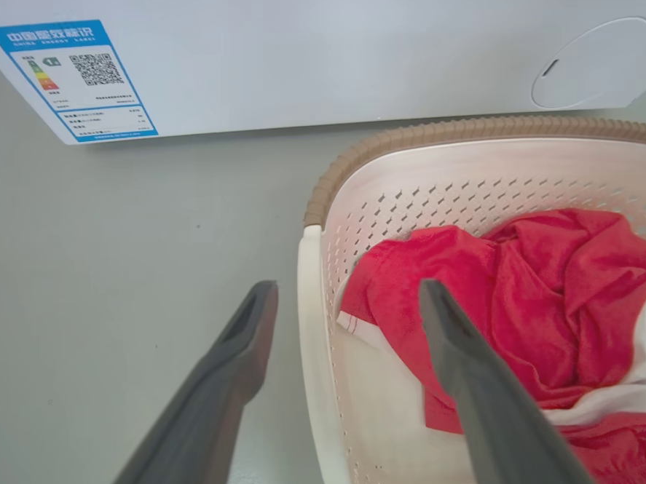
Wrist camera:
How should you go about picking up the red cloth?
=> Pinch a raised fold of the fabric and lift it straight up slowly so it clears the basket's rim.
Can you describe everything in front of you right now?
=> A pale basket with small holes in its side and a tan braided-looking rim sits on a plain grey-green surface, with red and white fabric inside it. Behind it is the lower part of a white appliance with a blue and white energy label on the left and a rounded cover on the right. Two dark gripper fingers reach in from the bottom of the view.
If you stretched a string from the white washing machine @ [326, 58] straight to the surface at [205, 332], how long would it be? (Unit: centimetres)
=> 26.2 cm
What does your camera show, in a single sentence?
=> Your gripper is over a pale basket holding red and white fabric, in front of a white appliance with an energy label.
